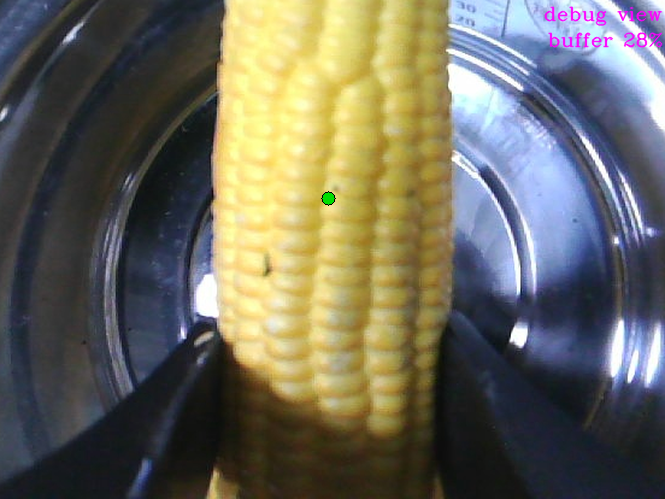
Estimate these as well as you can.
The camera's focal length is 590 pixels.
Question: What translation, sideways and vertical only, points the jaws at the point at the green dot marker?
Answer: Left: 0.1 cm; up: 4.1 cm

